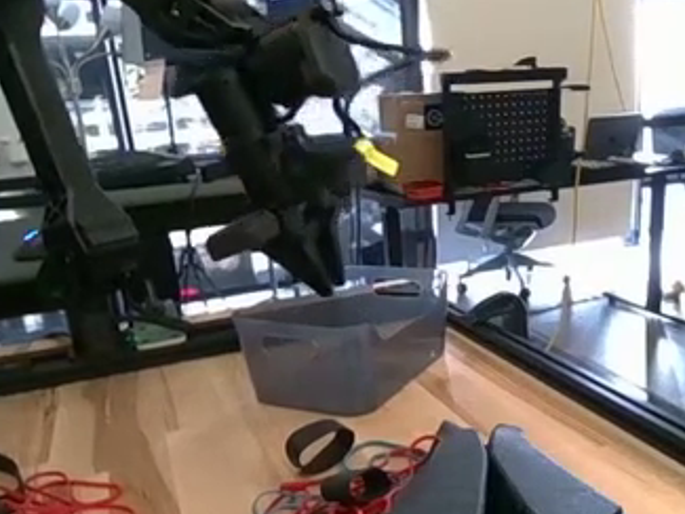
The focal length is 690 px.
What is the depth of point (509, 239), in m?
3.46
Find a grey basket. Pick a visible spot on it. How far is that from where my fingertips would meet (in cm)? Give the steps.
Where the fingertips would meet: pixel (491, 459), depth: about 10.9 cm
Grey basket: pixel (338, 348), depth: about 55.0 cm
Forward = object depth - fingertip depth = 55.0 - 10.9 = 44.1 cm
Right of the fingertips: about -8.0 cm
Down from the fingertips: about -1.4 cm
Total distance = sqrt(forward^2 + right^2 + down^2) = sqrt(44.1^2 + (-8.0)^2 + (-1.4)^2) = 44.8 cm
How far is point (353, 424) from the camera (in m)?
0.56
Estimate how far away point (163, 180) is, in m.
1.11
